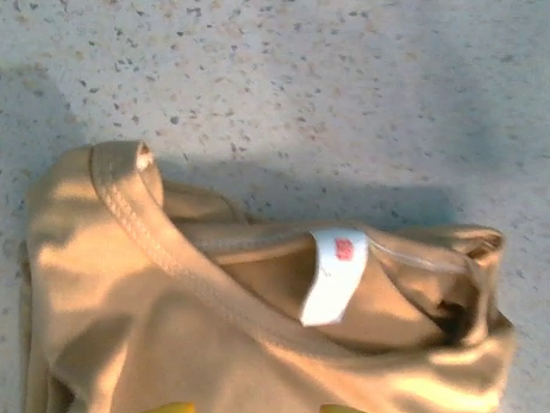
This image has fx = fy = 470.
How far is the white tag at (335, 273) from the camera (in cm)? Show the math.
True span ~ 3.6 cm
Opposite edges: (329, 322), (341, 229)
Span in the image = sqrt((341 - 329)**2 + (322 - 229)**2) = 94 px
Depth = focal length * true span / span in the image = 470 * 3.6 / 94 = 18.0 cm
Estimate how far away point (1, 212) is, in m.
0.161
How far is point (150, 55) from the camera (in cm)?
17.7
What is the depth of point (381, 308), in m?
0.190
